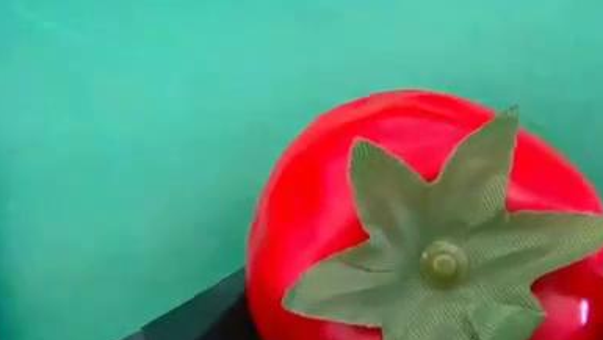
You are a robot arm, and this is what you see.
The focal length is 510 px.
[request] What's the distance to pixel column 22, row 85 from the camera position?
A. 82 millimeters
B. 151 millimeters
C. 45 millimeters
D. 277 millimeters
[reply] B.
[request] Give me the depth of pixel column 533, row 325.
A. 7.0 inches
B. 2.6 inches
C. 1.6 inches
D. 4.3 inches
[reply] B.
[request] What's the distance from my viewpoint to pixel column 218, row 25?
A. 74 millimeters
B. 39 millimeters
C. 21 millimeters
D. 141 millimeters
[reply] D.
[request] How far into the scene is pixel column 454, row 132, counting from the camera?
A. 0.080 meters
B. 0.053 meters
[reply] A.
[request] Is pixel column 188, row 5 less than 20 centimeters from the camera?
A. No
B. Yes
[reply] B.
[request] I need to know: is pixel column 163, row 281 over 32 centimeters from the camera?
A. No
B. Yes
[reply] A.
